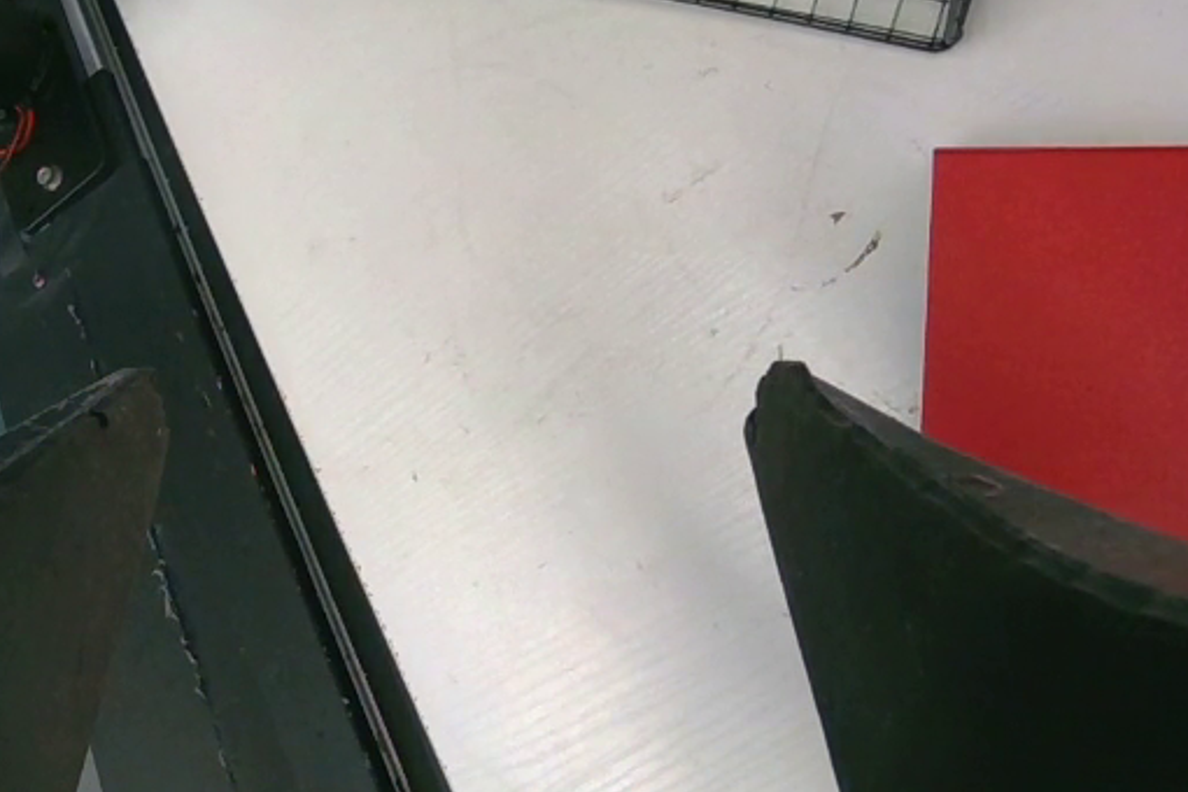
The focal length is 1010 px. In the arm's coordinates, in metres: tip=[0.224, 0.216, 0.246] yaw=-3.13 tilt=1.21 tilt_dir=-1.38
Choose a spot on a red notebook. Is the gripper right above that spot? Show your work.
Red notebook: at (1186, 343)
Where the gripper would land: (750, 490)
Offset right in the picture ≈ 0.132 m
Offset up in the picture ≈ 0.036 m
Picture right, in the arm's axes = (cos(yaw), sin(yaw)) = (cos(-3.13), sin(-3.13)) = (-1.000, -0.012)
Picture up, in the arm's axes = (-sin(yaw), cos(yaw)) = (0.012, -1.000)
Move = offset right * picture right + offset up * picture up = 0.132 * (-1.000, -0.012) + 0.036 * (0.012, -1.000) = (-0.132, -0.038) m
Goal = tip + move = (0.224, 0.216) + (-0.132, -0.038) = (0.092, 0.178) m
Length of the move = sqrt((-0.132)^2 + (-0.038)^2) = 0.137 m
Lined up (within 0.02 m)? 0.137 >= 0.02, so no
